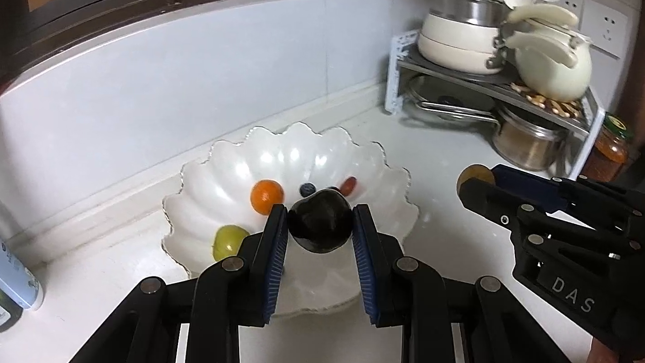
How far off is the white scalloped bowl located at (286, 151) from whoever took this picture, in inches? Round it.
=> 16 in
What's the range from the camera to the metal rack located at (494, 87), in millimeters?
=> 391 mm
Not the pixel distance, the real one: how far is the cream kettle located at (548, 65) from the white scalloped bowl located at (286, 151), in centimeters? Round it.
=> 44 cm
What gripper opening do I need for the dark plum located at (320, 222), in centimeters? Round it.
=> 3 cm
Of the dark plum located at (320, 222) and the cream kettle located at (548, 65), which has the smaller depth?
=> The dark plum
